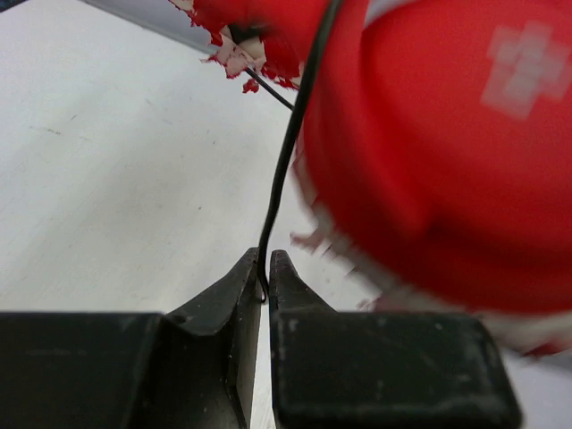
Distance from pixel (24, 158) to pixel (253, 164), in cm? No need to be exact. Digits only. 26
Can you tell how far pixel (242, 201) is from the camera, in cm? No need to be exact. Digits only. 43
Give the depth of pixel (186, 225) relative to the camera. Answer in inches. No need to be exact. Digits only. 15
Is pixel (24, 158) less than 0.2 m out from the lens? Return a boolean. False
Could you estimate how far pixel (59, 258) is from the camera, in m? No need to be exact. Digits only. 0.33
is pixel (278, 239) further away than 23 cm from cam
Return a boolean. True
